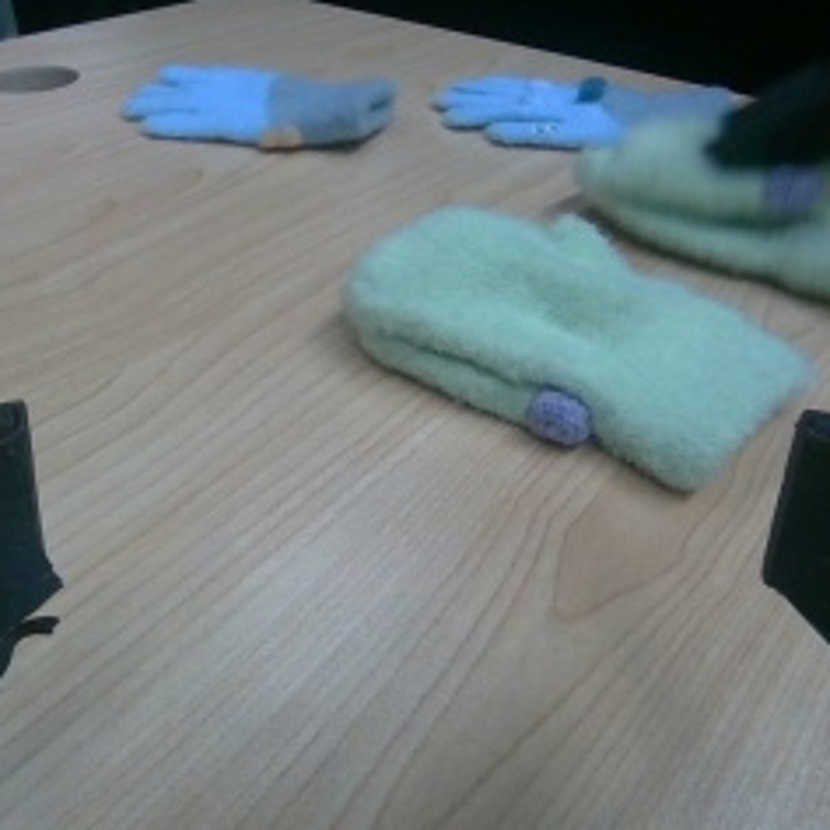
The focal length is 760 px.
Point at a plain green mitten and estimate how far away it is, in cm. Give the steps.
Location: (499, 306)
Edges: (379, 244), (760, 423)
Apparent size = √((760 − 379)² + (423 − 244)²) = 421 px
True size ≈ 10.6 cm
Depth = focal length × true size ÷ apparent size = 760 × 10.6 ÷ 421 = 19.1 cm
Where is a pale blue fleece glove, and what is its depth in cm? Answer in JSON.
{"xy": [530, 113], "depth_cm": 35.4}
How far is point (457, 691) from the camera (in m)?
0.14
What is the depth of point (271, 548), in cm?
16.3
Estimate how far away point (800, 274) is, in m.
0.25
